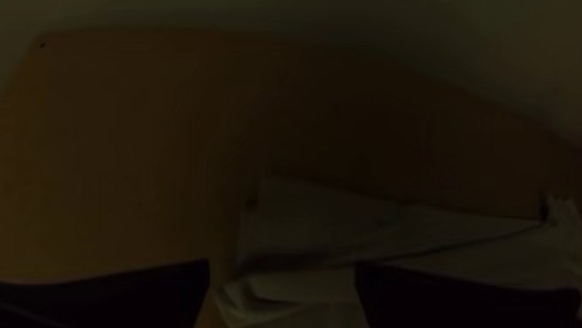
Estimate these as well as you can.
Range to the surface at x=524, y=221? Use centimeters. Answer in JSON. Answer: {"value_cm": 29.4}
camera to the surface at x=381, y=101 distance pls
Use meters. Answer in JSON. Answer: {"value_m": 0.320}
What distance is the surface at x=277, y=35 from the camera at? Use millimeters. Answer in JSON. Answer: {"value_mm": 343}
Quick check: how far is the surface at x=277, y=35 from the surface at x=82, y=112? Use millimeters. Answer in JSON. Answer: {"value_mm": 235}
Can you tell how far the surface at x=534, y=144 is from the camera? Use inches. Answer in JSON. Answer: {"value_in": 16.4}
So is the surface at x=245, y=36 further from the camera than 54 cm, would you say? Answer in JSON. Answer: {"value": false}
